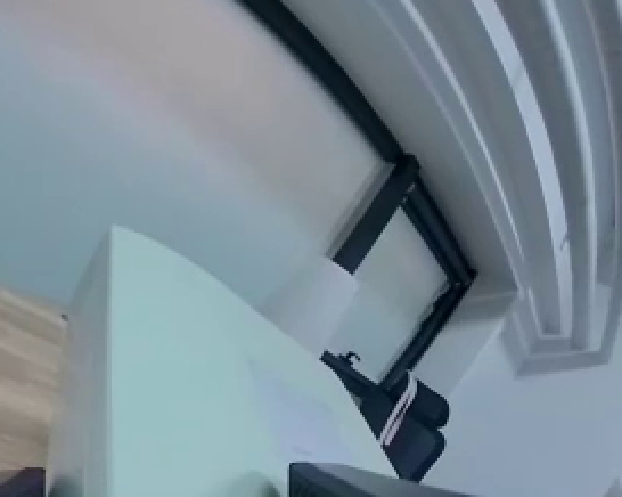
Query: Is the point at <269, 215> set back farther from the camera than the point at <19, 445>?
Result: yes
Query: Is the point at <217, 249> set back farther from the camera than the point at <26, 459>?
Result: yes
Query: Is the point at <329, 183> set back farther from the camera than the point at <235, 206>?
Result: yes
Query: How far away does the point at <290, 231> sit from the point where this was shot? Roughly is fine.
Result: 49 in
